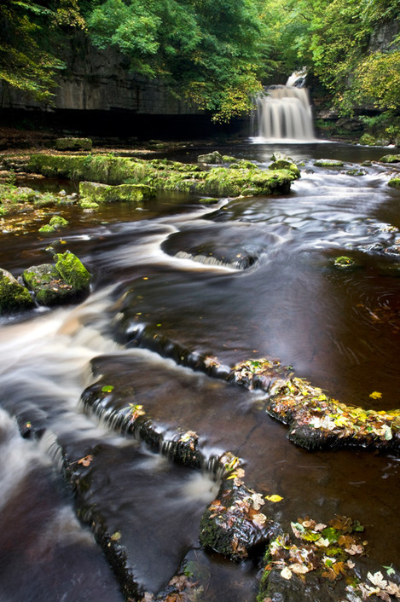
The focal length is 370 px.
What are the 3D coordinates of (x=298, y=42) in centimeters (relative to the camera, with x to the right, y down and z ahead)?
(864, -2262, 3195)

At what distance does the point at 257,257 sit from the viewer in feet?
22.4

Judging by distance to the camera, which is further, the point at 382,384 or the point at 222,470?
the point at 382,384

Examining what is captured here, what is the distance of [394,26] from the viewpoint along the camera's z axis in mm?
25203

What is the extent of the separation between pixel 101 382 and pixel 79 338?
1406mm

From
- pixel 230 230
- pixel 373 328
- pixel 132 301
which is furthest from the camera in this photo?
pixel 230 230

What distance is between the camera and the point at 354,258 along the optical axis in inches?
260

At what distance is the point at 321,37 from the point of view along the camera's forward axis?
30.9m

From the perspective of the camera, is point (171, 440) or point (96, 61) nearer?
point (171, 440)

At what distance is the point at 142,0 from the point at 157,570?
85.5 ft

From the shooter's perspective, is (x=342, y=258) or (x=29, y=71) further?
(x=29, y=71)

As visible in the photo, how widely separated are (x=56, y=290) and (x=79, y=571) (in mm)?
4017

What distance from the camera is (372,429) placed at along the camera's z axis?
266 cm

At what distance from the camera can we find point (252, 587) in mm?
1921

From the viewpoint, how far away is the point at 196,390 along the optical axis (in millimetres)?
3402

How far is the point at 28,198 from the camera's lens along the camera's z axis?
11852 millimetres

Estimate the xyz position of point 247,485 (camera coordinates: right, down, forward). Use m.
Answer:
(0.31, 1.20, 2.38)

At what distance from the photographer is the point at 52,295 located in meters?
5.41

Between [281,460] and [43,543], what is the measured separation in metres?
1.66

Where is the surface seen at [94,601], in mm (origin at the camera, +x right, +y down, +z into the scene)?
(-584, 1660, 2020)

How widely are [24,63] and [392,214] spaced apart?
1831 centimetres

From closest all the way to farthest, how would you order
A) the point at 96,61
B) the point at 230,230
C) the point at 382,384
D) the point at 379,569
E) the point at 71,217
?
the point at 379,569
the point at 382,384
the point at 230,230
the point at 71,217
the point at 96,61

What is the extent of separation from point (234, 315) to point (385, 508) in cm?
282
